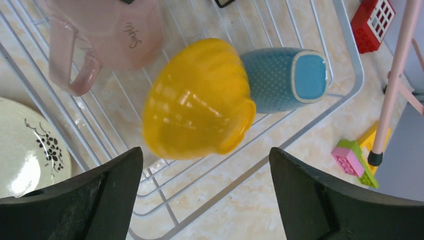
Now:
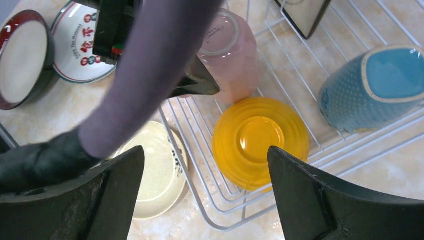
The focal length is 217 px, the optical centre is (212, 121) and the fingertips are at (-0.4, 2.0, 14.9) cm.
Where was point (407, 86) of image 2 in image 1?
[314, 89]
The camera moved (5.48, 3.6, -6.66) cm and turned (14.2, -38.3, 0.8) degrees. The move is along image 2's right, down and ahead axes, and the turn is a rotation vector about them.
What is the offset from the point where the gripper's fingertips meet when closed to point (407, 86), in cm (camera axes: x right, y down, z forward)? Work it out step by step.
Match in image 1: (314, 89)
Lens distortion: small
Without the rotation = (314, 89) rotated by (-14.2, 38.3, -0.8) degrees = (641, 137)
Parallax in x = 641 - 407 = 234 px
Pixels from centre = 641 - 212 = 429 px
Depth = (focal length × move right - pixels from centre × move ahead) / parallax = (217 × 5.48 - 429 × (-6.66)) / 234 = (1189.16 - (-2857.14)) / 234 = 4046.3 / 234 = 17.3 cm
Right of the camera ≈ 15.8 cm
Down from the camera ≈ -2.9 cm
Offset = (right, down, depth) - fingertips = (15.8, -2.9, 17.3) - (-0.4, 2.0, 14.9) = (16.2, -4.9, 2.4) cm
Would closing now pinch that exact spot? no
